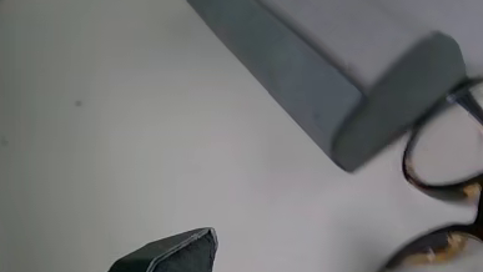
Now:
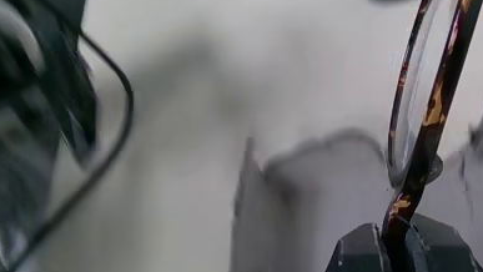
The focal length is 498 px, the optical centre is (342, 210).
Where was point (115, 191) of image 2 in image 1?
out of view
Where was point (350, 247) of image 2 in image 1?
on the gripper
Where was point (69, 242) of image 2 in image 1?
out of view
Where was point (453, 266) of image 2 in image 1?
on the gripper
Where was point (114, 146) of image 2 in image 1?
out of view
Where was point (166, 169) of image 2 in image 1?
out of view
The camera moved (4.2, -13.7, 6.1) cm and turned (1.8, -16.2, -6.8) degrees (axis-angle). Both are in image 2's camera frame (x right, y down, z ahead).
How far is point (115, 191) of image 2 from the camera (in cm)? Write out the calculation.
Same point in image 1: out of view, so can't triangulate
Estimated depth ≈ 30.0 cm
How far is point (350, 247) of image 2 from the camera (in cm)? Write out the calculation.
Same point in image 1: it moves with the camera, so can't triangulate
Estimated depth ≈ 8.2 cm
